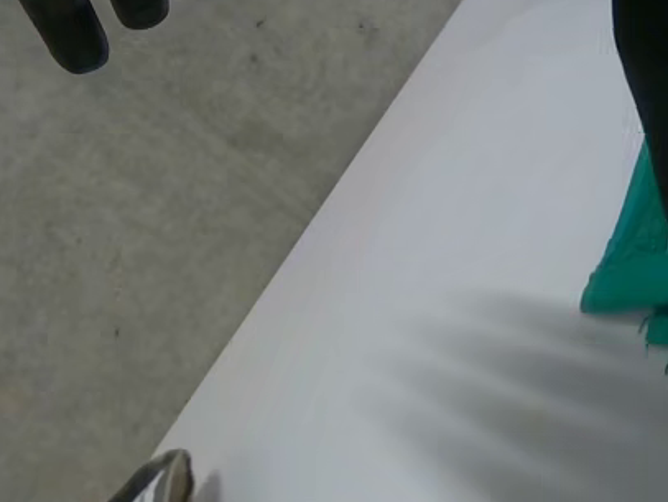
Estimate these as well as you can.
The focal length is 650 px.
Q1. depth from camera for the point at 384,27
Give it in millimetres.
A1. 726 millimetres.

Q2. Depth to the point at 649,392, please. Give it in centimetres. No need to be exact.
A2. 23 centimetres.

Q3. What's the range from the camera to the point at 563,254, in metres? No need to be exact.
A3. 0.31 metres.

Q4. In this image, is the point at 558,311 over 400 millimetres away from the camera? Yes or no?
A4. No.

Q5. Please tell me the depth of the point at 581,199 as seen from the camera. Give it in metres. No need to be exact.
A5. 0.32 metres.

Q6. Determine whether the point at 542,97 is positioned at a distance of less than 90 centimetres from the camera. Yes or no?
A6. Yes.

